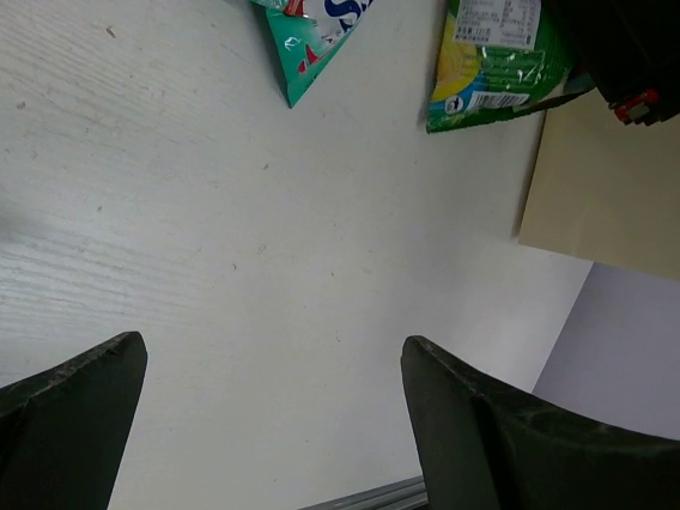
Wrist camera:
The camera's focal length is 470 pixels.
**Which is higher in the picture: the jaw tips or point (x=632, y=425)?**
the jaw tips

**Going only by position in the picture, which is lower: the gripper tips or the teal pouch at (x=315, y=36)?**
the gripper tips

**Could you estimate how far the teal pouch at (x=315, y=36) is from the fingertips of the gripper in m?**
0.147 m

